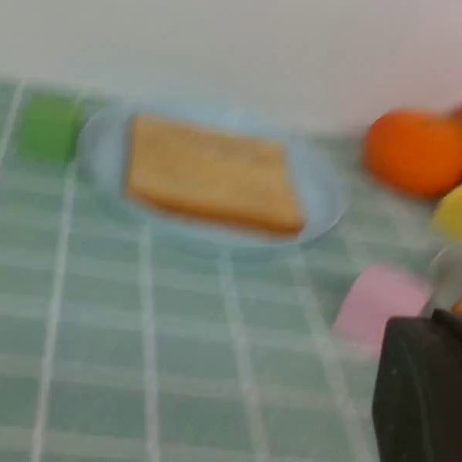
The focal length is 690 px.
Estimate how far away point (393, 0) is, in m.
0.548
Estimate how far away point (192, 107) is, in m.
0.565
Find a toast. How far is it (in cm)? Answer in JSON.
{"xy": [207, 174], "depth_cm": 46.1}
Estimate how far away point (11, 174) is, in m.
0.443
